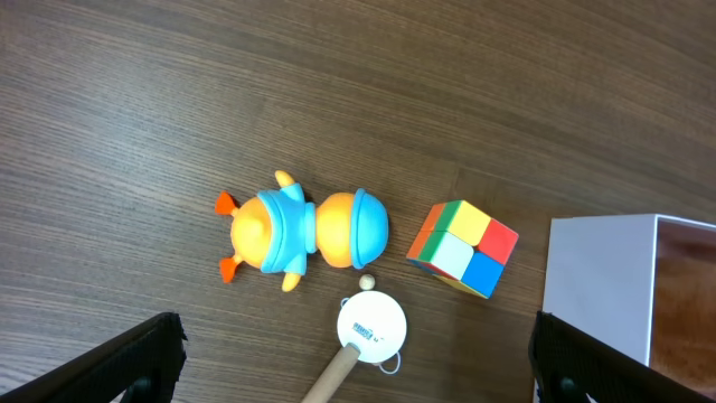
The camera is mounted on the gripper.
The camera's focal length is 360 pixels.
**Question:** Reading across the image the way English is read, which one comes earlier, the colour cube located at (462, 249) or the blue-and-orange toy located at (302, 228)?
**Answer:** the blue-and-orange toy

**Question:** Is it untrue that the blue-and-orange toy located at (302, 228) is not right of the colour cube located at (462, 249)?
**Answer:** no

